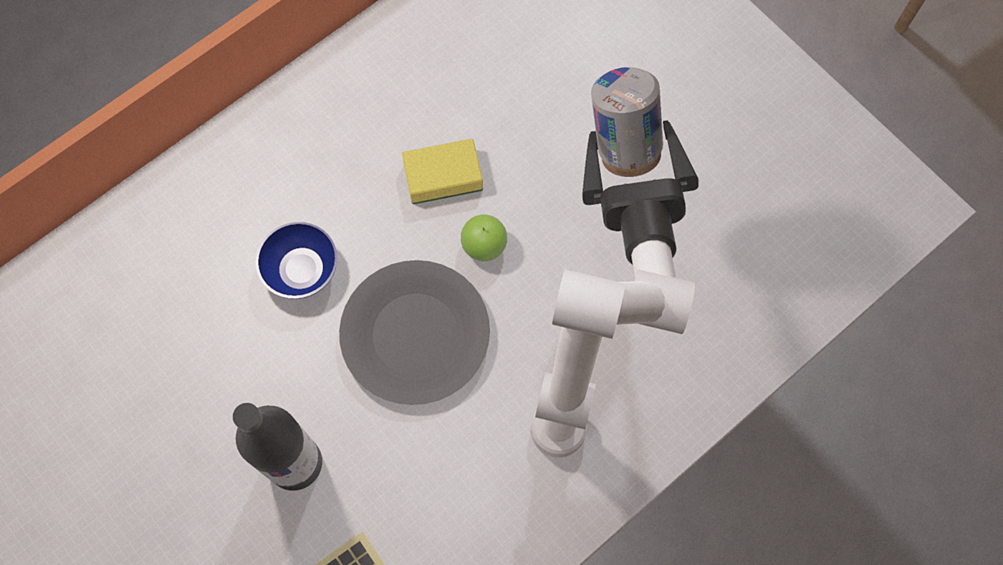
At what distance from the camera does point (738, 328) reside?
1557 mm

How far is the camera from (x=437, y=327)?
155.3 cm

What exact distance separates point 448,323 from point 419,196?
0.634ft

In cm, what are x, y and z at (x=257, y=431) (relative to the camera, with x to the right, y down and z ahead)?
(-27.4, 16.7, 123.0)

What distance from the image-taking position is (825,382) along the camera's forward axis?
219.7cm

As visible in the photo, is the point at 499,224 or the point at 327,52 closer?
the point at 499,224

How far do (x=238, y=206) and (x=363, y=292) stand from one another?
0.781 ft

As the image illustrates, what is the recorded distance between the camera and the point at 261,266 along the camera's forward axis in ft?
5.107

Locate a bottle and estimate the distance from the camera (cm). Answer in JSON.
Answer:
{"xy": [276, 446], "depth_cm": 128.6}

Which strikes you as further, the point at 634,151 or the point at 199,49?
the point at 199,49

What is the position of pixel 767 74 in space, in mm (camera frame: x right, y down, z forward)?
(411, -321, 1691)

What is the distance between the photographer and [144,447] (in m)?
1.501

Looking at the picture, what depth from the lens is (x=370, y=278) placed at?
156.1 cm

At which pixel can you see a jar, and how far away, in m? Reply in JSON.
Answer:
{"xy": [628, 120], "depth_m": 1.313}

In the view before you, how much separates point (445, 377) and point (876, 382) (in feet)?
3.516

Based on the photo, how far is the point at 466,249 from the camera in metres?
1.554

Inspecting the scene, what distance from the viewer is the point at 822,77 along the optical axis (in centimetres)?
168.9

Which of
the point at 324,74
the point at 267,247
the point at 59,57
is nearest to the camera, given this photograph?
the point at 267,247

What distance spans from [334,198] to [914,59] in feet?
4.828
